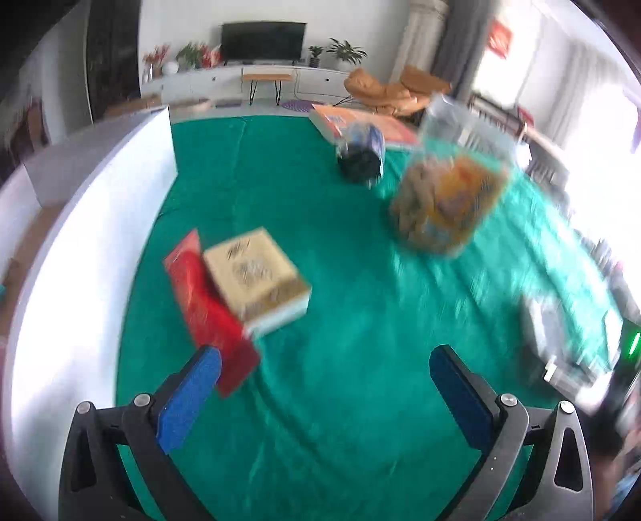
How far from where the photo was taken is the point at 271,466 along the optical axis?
0.117 meters

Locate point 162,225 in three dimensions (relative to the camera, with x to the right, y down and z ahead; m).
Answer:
(-0.164, -0.051, 0.211)

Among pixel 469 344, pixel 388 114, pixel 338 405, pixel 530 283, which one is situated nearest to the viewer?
pixel 338 405

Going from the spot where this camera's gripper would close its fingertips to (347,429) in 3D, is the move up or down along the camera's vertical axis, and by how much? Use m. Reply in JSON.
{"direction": "down", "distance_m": 0.066}

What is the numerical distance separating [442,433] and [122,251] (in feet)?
0.924

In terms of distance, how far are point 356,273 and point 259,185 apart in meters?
0.159

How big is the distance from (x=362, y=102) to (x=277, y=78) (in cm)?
93.8

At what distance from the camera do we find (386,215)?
0.279 metres

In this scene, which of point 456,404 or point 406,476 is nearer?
point 456,404

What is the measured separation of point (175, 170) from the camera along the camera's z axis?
25.4cm

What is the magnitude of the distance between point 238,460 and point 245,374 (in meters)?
0.059

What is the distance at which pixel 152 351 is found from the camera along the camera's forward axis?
14.2 centimetres

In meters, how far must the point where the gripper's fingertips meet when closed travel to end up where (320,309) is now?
0.061

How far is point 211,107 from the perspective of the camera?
1.875 m

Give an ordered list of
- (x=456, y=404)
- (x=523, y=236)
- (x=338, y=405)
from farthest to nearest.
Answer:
(x=523, y=236) → (x=338, y=405) → (x=456, y=404)

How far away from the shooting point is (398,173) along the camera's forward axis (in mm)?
354

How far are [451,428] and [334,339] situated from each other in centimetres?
12.0

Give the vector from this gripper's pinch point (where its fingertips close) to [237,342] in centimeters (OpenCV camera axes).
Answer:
(-5.1, 0.6, 0.8)

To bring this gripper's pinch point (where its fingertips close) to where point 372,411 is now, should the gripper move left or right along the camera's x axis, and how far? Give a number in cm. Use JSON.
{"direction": "right", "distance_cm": 3.4}

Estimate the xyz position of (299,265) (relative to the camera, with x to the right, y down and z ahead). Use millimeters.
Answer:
(-21, -8, 213)

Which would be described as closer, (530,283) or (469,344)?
(469,344)

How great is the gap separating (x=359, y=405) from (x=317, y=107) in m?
0.516

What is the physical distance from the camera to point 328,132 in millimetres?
383

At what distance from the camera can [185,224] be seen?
217 millimetres

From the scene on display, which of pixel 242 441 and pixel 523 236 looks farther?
pixel 523 236

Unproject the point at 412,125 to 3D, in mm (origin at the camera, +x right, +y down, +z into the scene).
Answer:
(945, -1604, 2164)

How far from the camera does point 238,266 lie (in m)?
0.169
